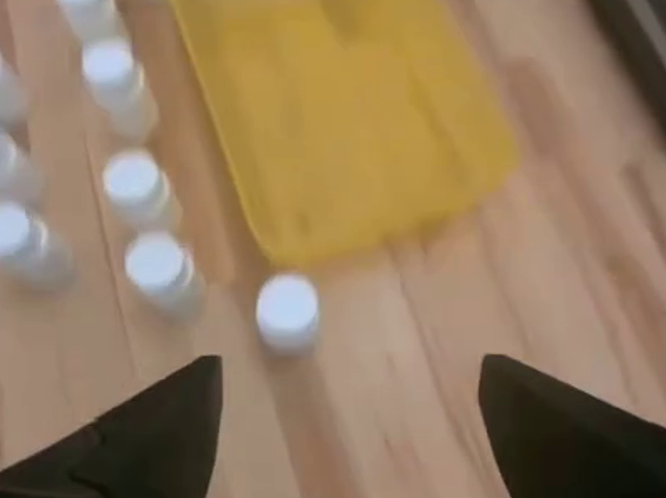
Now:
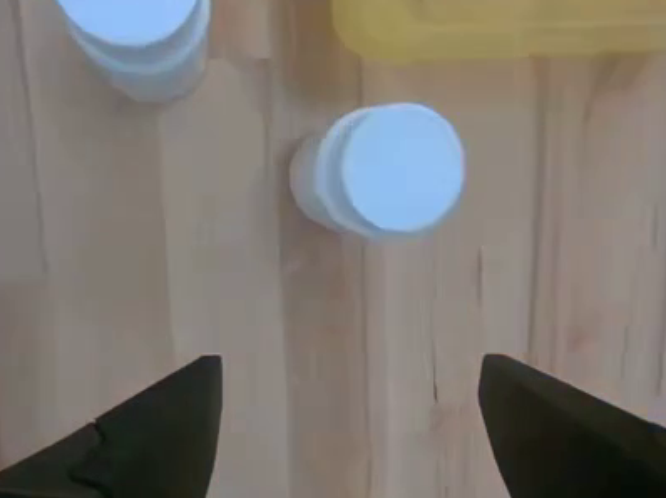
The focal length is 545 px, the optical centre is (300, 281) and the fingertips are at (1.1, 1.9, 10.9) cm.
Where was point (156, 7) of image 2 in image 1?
[168, 267]
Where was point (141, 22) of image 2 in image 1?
[164, 274]
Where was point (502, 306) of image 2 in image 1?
[415, 380]
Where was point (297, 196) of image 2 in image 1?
[264, 342]
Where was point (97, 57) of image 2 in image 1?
[152, 300]
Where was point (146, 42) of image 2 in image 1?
[167, 283]
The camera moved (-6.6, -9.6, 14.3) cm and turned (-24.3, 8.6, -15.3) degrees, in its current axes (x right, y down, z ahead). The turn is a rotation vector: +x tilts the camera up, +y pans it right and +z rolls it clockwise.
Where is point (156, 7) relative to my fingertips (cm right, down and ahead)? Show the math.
Match in image 1: (168, 267)
Lens distortion: small
Without the rotation = (168, 267) rotated by (24.3, -8.6, 15.3) degrees = (98, -43)
Parallax in x = 98 − 156 = -58 px
Pixels from centre = 98 − 300 = -202 px
Depth = (focal length × move right − pixels from centre × move ahead) / parallax = (545 × (-6.6) − (-202) × 14.3) / (-58) = (-3597 − (-2888.6)) / (-58) = -708.4 / (-58) = 12.2 cm
Right of the camera = (x − centre x) × depth / focal length = (156 − 300) × 12.2 / 545 = -3.2 cm
Down from the camera = (y − centre y) × depth / focal length = (7 − 281) × 12.2 / 545 = -6.1 cm
Offset = (right, down, depth) − fingertips = (-3.2, -6.1, 12.2) − (1.1, 1.9, 10.9) = (-4.3, -8.0, 1.3) cm
Would the fingertips close on that exact spot? no
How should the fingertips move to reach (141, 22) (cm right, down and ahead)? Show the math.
Match in image 1: (164, 274)
Lens distortion: small
Without the rotation = (164, 274) rotated by (24.3, -8.6, 15.3) degrees = (92, -36)
Parallax in y = -36 − 22 = -58 px
Pixels from centre = -36 − 281 = -317 px
Depth = (focal length × move down − pixels from centre × move ahead) / parallax = (545 × (-9.6) − (-317) × 14.3) / (-58) = (-5232 − (-4533.1)) / (-58) = -698.9 / (-58) = 12.0 cm
Right of the camera = (x − centre x) × depth / focal length = (141 − 300) × 12.0 / 545 = -3.5 cm
Down from the camera = (y − centre y) × depth / focal length = (22 − 281) × 12.0 / 545 = -5.7 cm
Offset = (right, down, depth) − fingertips = (-3.5, -5.7, 12.0) − (1.1, 1.9, 10.9) = (-4.6, -7.6, 1.1) cm
Would the fingertips close on that exact spot? no
